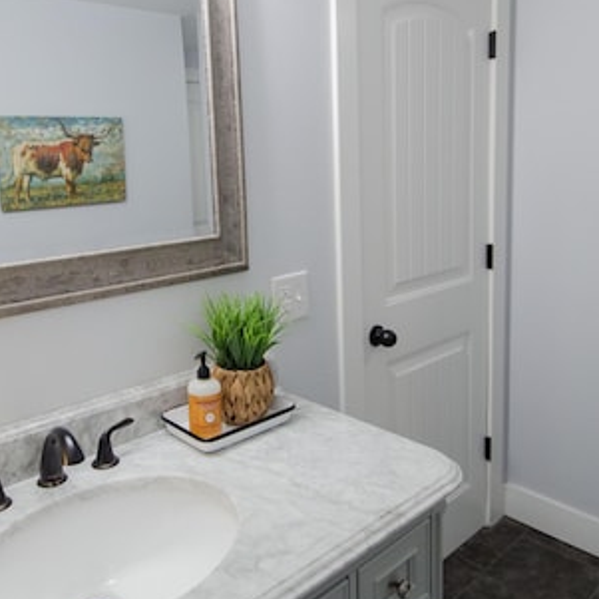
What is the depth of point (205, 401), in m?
1.117
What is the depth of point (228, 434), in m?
1.162
